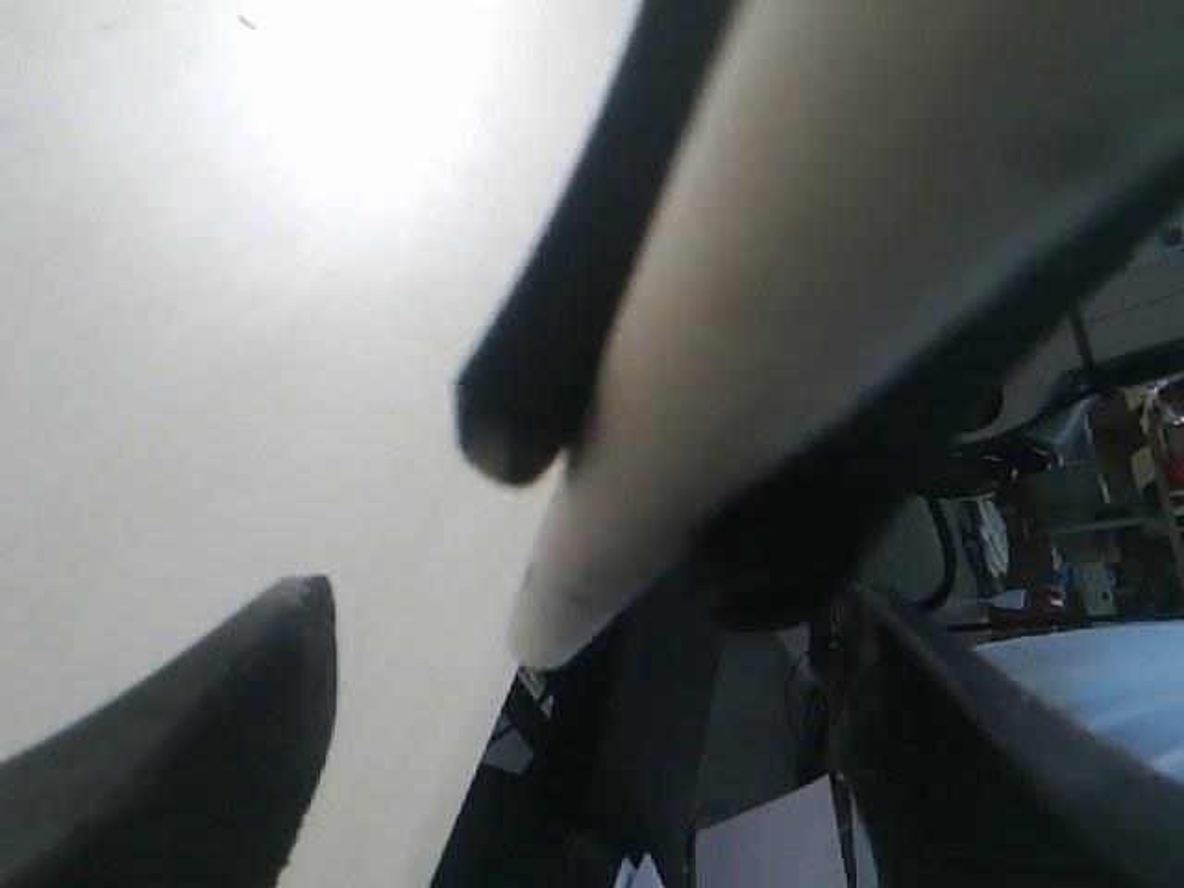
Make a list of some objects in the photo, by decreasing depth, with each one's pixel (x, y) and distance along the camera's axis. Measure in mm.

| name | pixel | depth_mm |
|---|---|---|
| brown cardboard box | [1031, 567] | 4285 |
| brown cardboard box | [1125, 467] | 4217 |

